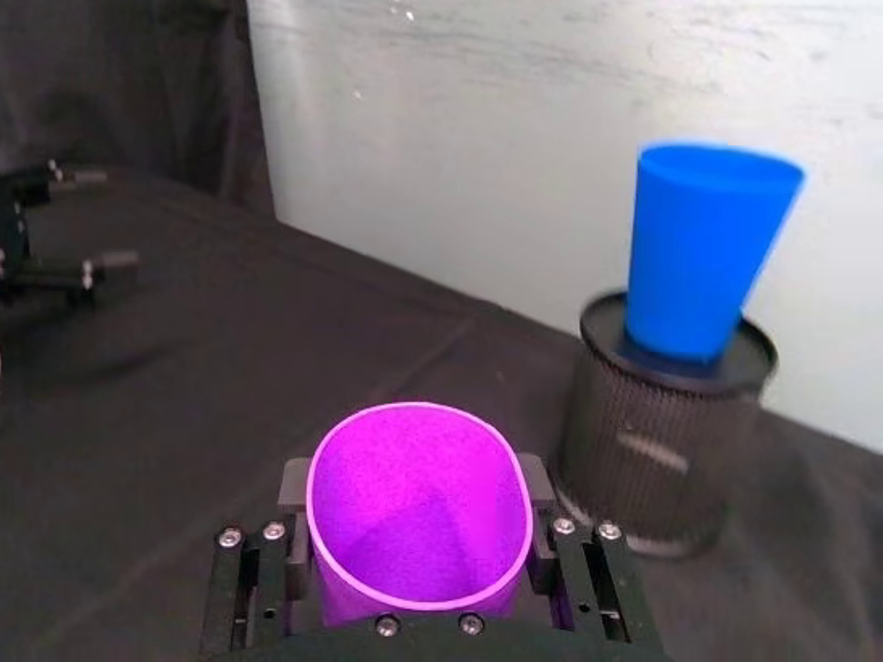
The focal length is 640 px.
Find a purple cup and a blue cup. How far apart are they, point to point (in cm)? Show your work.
Purple cup: pixel (418, 507), depth ~ 17.0 cm
Blue cup: pixel (712, 202), depth ~ 24.0 cm
Difference in the image plane ~ 14.8 cm
Depth difference = 24.0 - 17.0 = 7.0 cm
Straight-line distance = sqrt(difference in the image plane**2 + depth difference**2) = sqrt(14.8**2 + 7.0**2) = 16.4 cm
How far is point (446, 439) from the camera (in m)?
0.163
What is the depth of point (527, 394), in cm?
41.0
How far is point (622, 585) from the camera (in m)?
0.125
